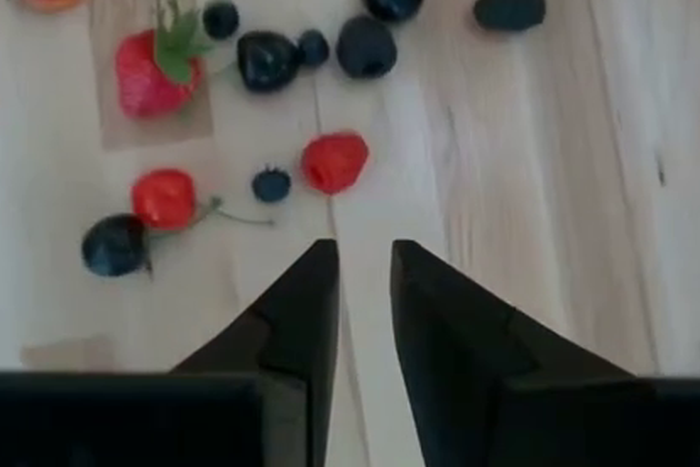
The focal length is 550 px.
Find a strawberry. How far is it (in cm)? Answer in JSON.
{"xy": [156, 61], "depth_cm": 19.2}
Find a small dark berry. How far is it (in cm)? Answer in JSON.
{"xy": [220, 12], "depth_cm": 21.8}
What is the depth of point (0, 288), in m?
0.22
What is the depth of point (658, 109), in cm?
22.6
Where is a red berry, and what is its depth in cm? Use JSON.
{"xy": [337, 151], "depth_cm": 20.5}
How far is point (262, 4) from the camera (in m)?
0.23
